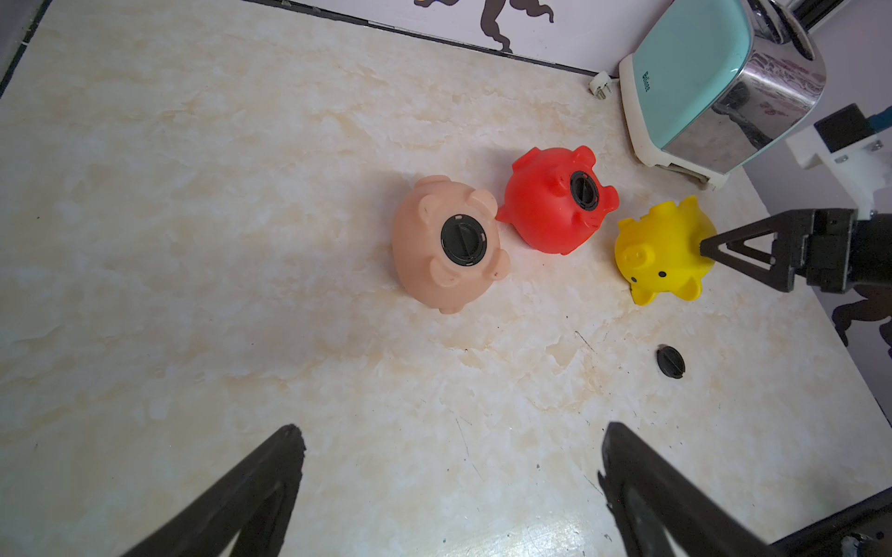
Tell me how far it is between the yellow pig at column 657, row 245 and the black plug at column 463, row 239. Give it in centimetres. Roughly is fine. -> 26 centimetres
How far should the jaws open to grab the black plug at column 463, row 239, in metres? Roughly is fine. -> 0.04 metres
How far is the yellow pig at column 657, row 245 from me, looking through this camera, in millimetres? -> 371 millimetres
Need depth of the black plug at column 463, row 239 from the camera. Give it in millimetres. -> 270 millimetres
